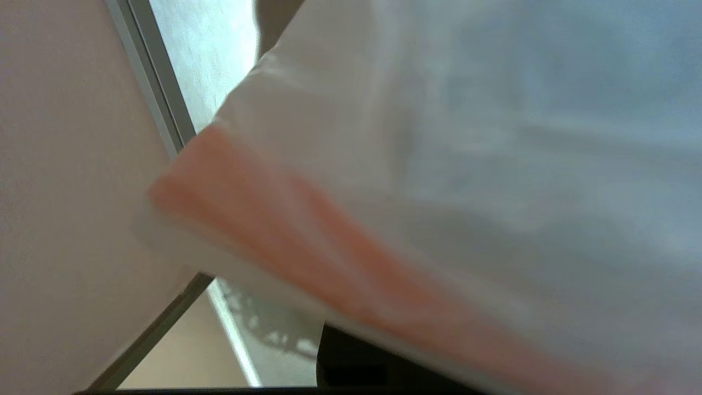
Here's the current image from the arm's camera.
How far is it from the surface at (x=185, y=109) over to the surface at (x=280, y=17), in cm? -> 16 cm
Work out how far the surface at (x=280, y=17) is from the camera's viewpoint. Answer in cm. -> 33 cm
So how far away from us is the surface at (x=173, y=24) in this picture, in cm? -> 36 cm
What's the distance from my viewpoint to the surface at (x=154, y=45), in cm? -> 37 cm
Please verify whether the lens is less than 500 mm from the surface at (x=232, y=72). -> yes
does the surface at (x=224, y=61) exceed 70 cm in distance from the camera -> no
